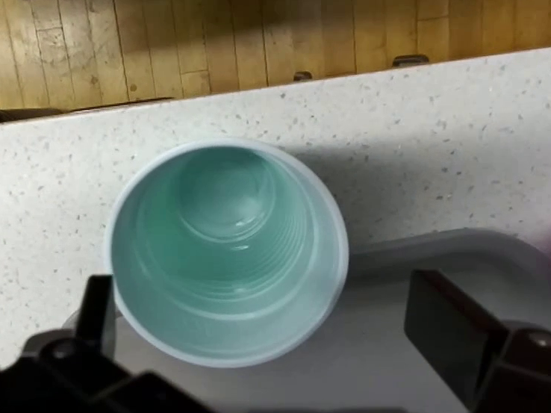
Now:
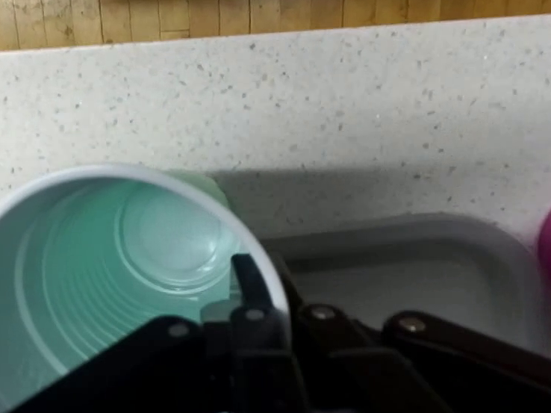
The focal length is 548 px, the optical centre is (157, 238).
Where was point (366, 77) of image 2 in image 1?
[386, 114]
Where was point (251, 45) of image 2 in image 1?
[281, 95]
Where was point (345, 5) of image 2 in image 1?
[356, 35]
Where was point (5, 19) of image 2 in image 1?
[34, 73]
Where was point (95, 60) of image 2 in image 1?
[147, 117]
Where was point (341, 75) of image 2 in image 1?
[363, 114]
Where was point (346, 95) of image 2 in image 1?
[369, 131]
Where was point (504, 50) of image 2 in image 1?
[506, 82]
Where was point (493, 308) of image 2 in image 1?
[523, 311]
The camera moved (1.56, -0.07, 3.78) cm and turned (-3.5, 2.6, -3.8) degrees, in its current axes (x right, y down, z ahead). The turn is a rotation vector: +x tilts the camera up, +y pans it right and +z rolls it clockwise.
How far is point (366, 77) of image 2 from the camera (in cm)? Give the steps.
Same point in image 1: (386, 114)
Lens distortion: small
With the camera's turn undone = (386, 114) rotated by (3.5, -2.6, 3.8) degrees = (369, 96)
Shift in y = 96 - 77 = 19 px
Pixels from centre = 96 - 238 = -142 px
Depth = (focal length * move down - pixels from centre * move ahead) / shift = (548 * (-0.07) - (-142) * 3.78) / 19 = (-38.36 - (-536.76)) / 19 = 498.4 / 19 = 26.2 cm
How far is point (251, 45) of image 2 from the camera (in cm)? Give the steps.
Same point in image 1: (281, 95)
Lens distortion: small
With the camera's turn undone = (281, 95) rotated by (3.5, -2.6, 3.8) degrees = (267, 68)
Shift in y = 68 - 45 = 23 px
Pixels from centre = 68 - 238 = -170 px
Depth = (focal length * move down - pixels from centre * move ahead) / shift = (548 * (-0.07) - (-170) * 3.78) / 23 = (-38.36 - (-642.6)) / 23 = 604.24 / 23 = 26.3 cm
